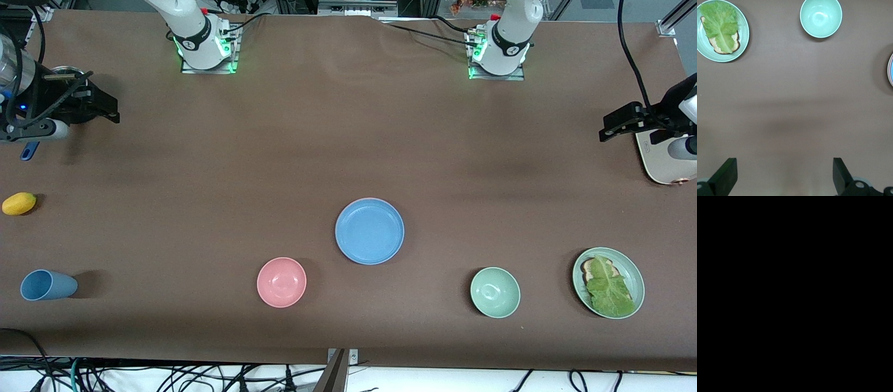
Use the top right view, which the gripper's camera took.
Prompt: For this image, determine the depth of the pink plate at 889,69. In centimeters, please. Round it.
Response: 57 centimeters

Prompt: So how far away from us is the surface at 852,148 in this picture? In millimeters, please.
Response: 656 millimeters

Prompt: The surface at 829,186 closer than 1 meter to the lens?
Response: Yes

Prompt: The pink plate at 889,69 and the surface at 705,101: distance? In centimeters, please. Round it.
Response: 69 centimeters

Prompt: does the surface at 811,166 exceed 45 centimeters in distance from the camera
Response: Yes

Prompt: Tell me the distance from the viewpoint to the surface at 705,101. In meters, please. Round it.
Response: 0.62 meters

